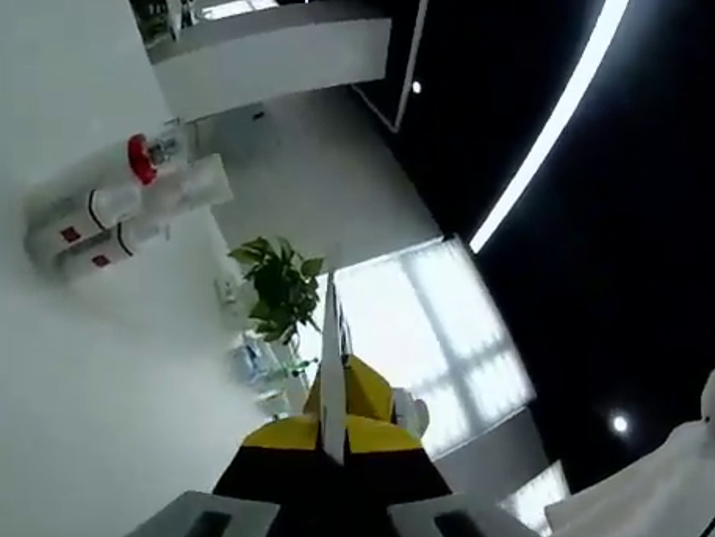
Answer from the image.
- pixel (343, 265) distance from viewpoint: 274 cm.
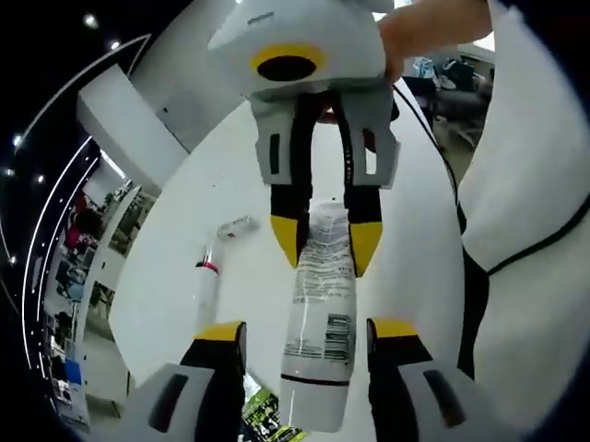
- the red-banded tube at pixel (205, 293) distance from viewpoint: 31 cm.
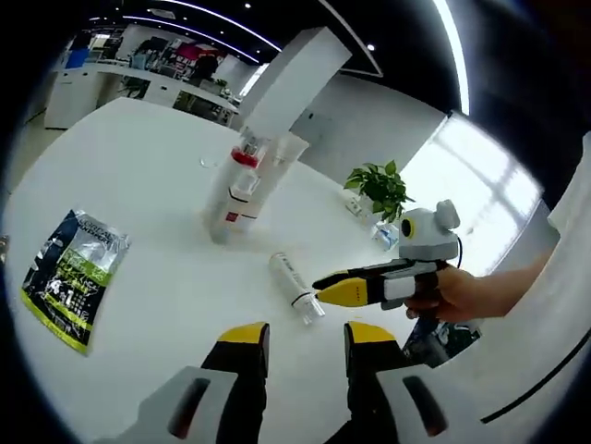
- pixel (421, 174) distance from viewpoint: 206 cm.
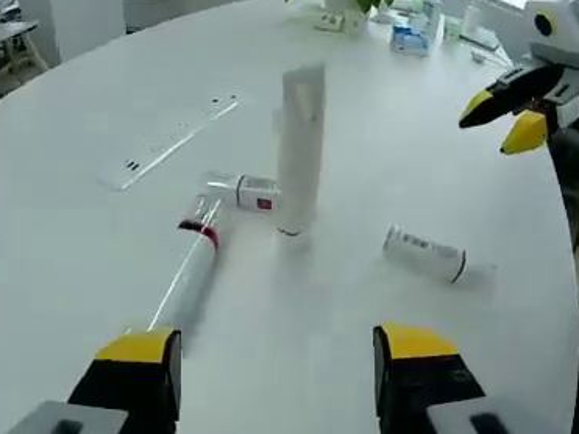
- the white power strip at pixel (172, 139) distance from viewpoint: 44 cm.
